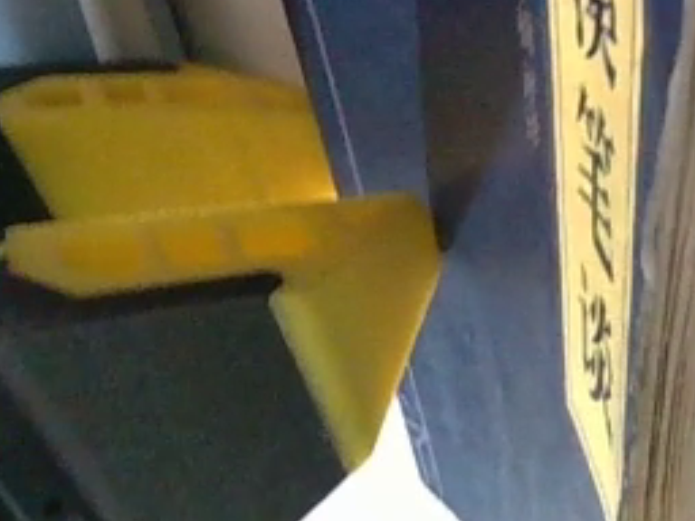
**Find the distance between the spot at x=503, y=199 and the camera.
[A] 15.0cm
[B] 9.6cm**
A

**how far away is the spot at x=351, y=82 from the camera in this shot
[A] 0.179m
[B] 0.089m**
A

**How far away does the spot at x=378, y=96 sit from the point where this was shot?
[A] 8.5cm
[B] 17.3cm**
B

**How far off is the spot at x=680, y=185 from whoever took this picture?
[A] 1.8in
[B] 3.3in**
B

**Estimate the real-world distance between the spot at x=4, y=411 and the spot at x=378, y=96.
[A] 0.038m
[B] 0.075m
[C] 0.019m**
B

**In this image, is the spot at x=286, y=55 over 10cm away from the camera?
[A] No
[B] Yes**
B

